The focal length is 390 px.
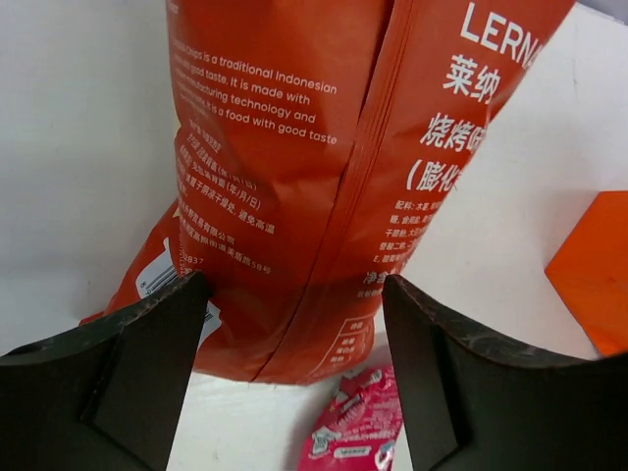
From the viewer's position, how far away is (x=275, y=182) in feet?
0.381

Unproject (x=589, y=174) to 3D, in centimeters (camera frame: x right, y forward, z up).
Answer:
(27.6, 37.2, 6.4)

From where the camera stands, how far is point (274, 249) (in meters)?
0.130

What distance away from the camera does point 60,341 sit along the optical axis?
8.2 cm

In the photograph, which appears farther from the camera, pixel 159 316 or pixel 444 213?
pixel 444 213

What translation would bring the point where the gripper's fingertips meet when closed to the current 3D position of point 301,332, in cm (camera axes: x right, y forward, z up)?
(0.3, 0.3, -2.0)

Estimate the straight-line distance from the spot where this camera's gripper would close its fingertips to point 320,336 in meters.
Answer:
0.026

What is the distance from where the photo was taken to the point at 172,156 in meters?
0.222

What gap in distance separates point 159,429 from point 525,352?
0.305ft

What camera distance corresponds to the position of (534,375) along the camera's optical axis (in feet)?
0.161

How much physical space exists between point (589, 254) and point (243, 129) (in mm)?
350

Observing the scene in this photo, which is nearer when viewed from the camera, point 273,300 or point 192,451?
point 273,300

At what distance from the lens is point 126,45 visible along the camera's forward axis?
20.8 centimetres

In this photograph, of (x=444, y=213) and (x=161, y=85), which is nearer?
(x=161, y=85)

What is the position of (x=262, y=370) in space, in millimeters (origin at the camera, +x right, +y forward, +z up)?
(-19, 163, -56)

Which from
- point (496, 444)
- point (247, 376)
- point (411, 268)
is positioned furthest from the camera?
point (411, 268)

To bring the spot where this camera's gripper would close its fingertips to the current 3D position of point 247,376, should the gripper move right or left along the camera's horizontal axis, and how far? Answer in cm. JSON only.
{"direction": "left", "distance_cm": 2.0}

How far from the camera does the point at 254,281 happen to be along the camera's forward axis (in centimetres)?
14.0

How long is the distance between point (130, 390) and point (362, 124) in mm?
91

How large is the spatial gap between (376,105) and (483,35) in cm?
3.4

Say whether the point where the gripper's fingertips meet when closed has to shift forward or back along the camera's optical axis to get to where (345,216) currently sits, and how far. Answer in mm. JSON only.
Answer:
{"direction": "back", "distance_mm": 26}

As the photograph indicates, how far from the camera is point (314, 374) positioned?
0.578ft

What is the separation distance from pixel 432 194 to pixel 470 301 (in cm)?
22.3

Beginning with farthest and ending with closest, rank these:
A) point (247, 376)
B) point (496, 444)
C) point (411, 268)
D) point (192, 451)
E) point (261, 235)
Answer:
1. point (411, 268)
2. point (192, 451)
3. point (247, 376)
4. point (261, 235)
5. point (496, 444)

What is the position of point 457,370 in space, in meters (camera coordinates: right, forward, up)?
(0.029, 0.074, -0.025)

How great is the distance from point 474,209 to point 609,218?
0.471 ft

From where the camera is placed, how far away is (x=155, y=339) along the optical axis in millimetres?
102
